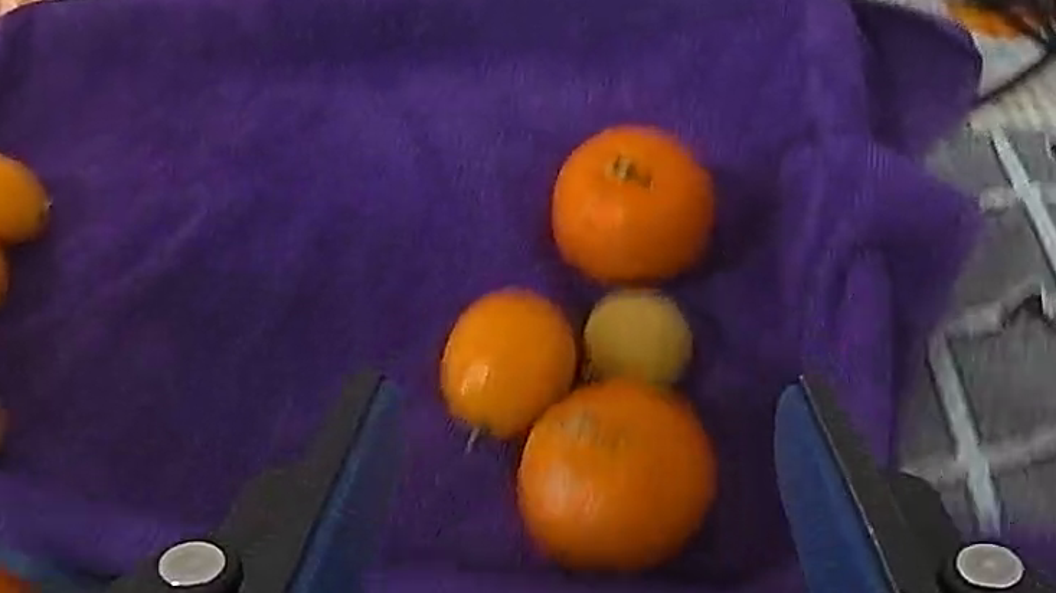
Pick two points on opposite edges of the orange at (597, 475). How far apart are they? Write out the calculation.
True span: about 4.0 cm
Edges: (517, 475), (715, 475)
Apparent span = 715 - 517 = 198 px
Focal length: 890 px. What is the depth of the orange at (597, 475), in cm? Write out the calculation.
Distance = focal length * true span / apparent span = 890 * 4.0 / 198 = 18.0 cm
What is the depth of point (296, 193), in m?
0.271
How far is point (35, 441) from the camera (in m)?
0.209
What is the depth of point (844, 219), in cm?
19.8
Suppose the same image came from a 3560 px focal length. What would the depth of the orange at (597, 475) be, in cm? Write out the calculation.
Distance = focal length * true span / apparent span = 3560 * 4.0 / 198 = 71.9 cm
